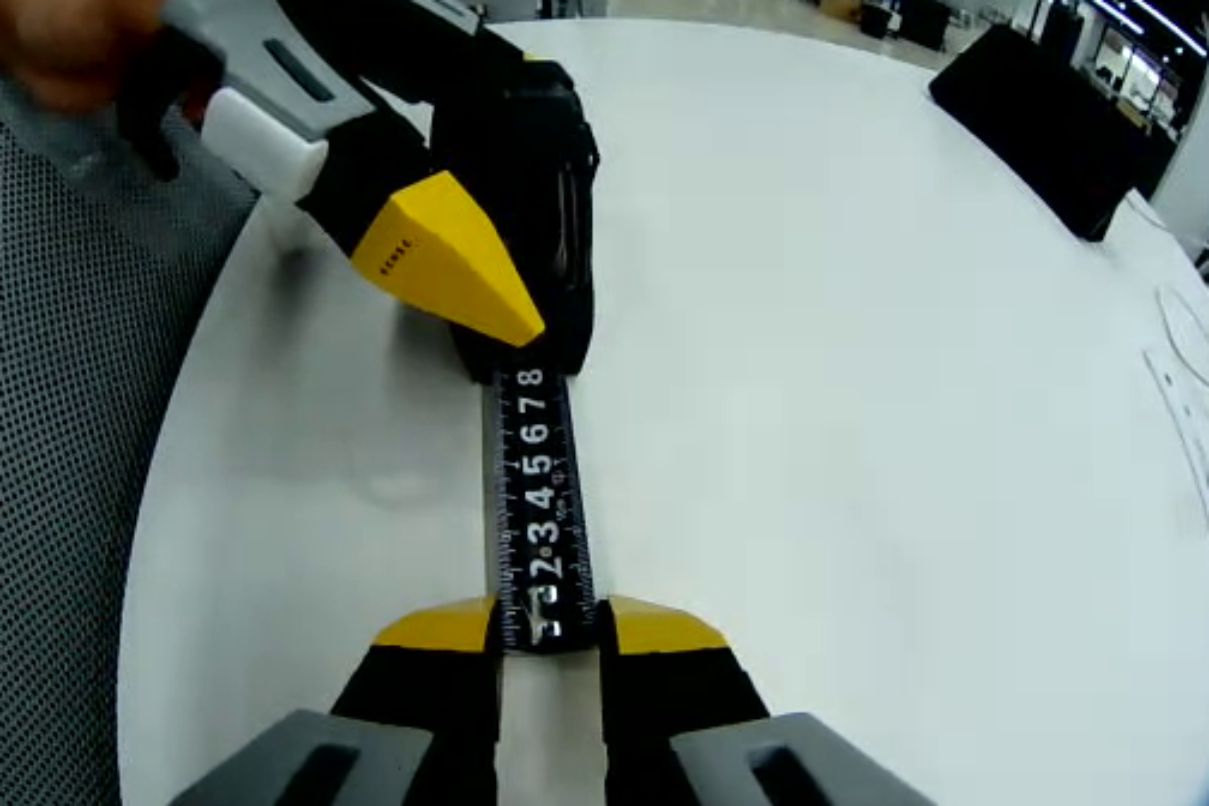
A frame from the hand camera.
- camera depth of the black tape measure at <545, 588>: 117 mm
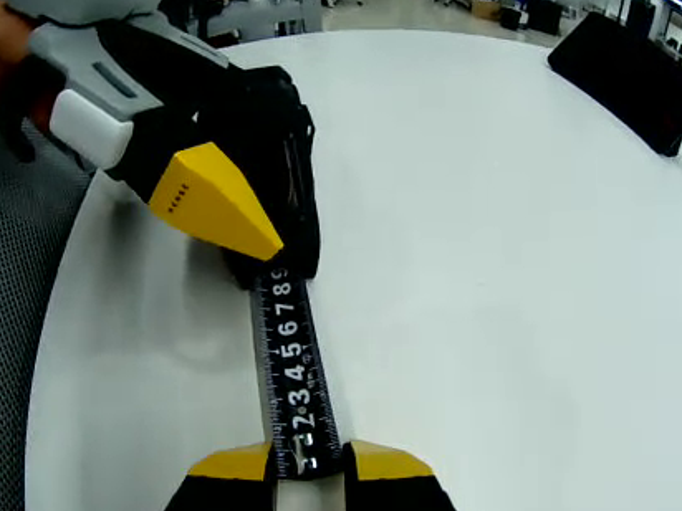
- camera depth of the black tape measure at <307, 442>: 115 mm
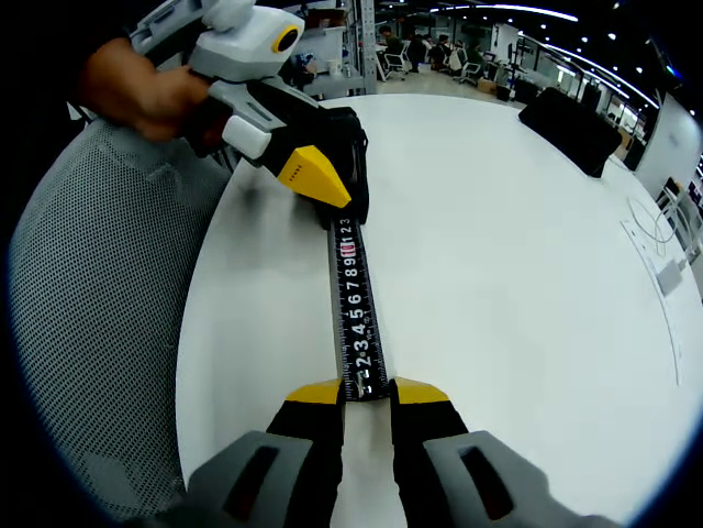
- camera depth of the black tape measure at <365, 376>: 116 mm
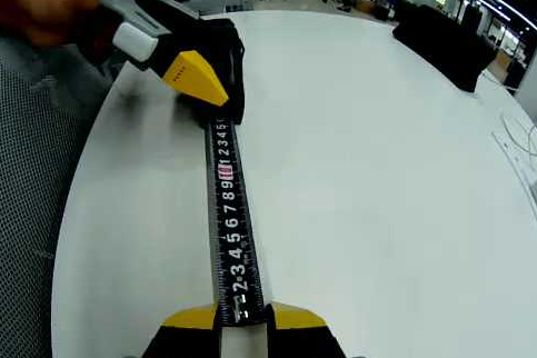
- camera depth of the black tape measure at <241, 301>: 116 mm
